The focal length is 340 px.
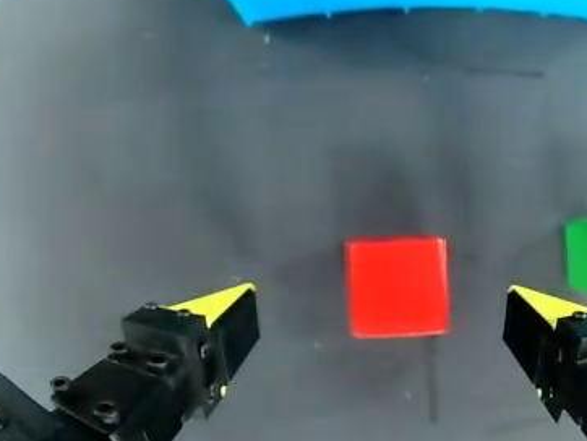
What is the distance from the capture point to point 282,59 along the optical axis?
0.439 ft

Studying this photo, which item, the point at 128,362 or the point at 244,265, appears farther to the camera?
the point at 244,265

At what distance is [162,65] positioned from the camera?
0.15 meters

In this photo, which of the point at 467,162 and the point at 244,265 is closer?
the point at 467,162

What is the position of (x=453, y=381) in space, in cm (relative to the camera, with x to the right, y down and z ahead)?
(6.0, 6.9, 11.9)

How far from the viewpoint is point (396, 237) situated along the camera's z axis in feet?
0.41

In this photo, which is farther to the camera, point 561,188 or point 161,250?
point 161,250

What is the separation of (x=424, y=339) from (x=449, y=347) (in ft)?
0.04

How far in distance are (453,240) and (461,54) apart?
7.8cm

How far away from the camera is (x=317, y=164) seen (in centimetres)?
13.0

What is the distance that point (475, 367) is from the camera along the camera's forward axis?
0.12 meters

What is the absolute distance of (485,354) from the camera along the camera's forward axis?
116mm

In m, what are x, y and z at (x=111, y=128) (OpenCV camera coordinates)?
(-0.096, -0.041, 0.154)

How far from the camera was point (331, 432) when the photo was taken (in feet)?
0.43

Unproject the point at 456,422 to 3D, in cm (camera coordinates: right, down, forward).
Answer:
(6.2, 9.2, 11.8)

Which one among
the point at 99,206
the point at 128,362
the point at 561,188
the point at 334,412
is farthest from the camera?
the point at 99,206

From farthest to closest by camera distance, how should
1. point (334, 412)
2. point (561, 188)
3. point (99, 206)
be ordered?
point (99, 206) > point (334, 412) > point (561, 188)

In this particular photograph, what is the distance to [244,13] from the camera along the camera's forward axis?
130mm

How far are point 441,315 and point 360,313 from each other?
25mm

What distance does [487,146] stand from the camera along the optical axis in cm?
11.5

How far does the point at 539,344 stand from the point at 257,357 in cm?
10.6

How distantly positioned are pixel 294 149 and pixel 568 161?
0.12 metres
